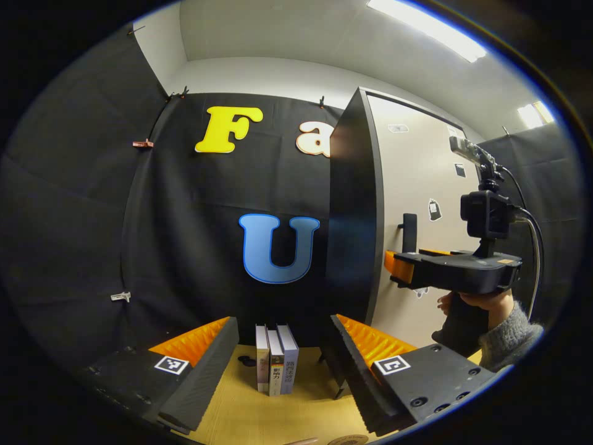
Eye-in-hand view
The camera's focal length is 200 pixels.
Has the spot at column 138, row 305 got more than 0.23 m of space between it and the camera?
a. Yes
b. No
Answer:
a
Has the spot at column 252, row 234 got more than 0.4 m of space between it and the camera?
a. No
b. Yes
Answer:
b
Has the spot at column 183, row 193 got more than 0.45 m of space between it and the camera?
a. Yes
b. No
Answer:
a
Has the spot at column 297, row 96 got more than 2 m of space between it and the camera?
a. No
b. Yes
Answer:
a
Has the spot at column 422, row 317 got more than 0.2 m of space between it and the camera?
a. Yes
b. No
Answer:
a
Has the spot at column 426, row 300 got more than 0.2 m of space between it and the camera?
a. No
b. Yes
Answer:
b
